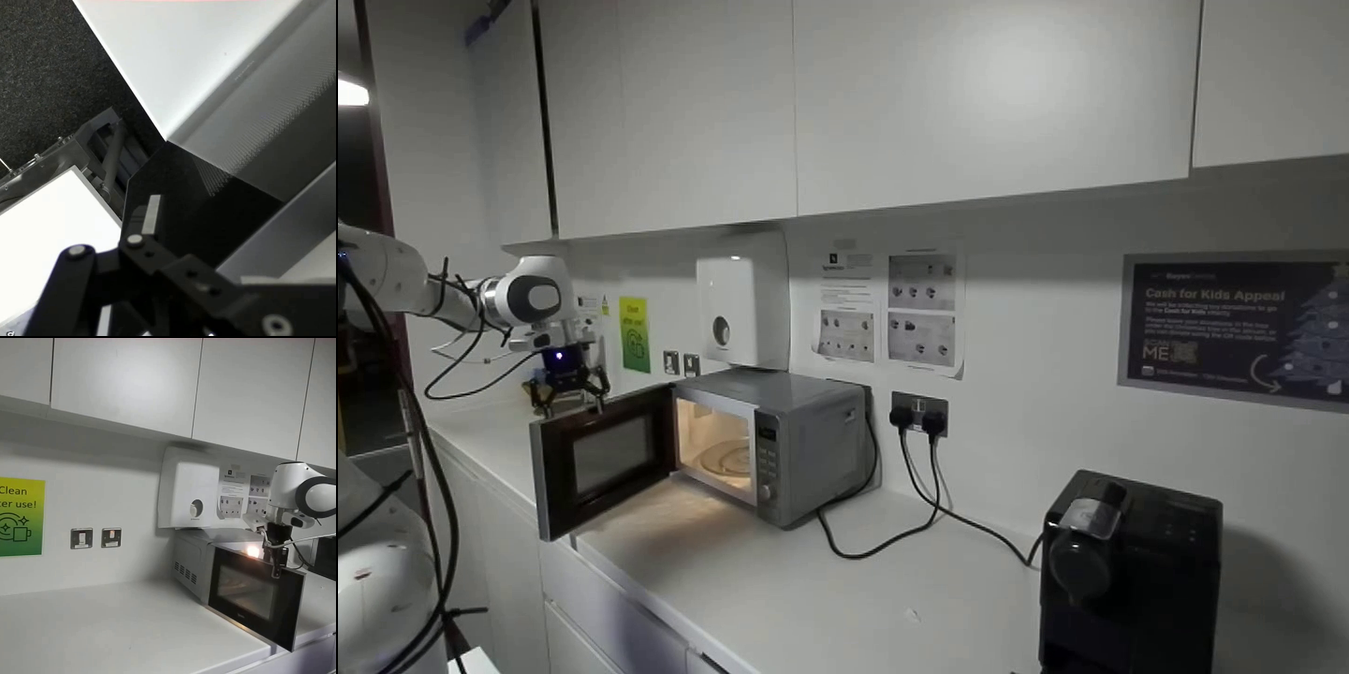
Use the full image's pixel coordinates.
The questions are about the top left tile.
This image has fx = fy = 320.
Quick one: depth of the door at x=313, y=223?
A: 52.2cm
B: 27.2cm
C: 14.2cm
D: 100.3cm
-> C
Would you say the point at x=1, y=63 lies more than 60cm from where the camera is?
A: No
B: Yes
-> B
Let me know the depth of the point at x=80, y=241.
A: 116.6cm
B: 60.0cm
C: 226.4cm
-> B
